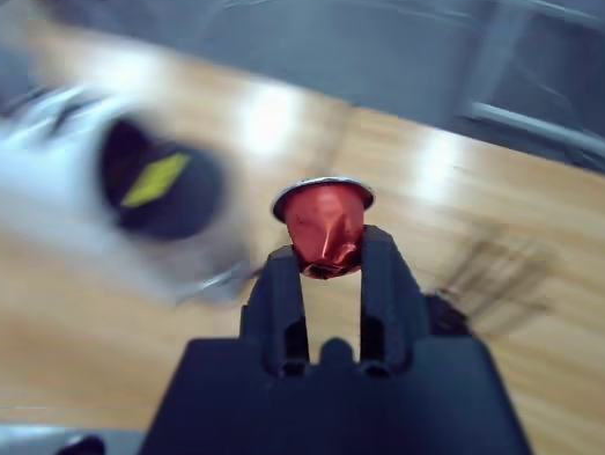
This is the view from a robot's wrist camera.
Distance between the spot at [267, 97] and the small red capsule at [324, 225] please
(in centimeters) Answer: 55.1
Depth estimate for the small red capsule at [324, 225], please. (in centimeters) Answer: 11.1
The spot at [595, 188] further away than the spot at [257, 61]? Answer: nope
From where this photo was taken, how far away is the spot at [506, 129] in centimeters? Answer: 167.8
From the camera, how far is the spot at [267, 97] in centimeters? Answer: 61.3
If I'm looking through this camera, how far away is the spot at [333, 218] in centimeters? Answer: 11.2
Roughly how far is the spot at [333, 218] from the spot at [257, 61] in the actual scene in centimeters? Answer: 199.0
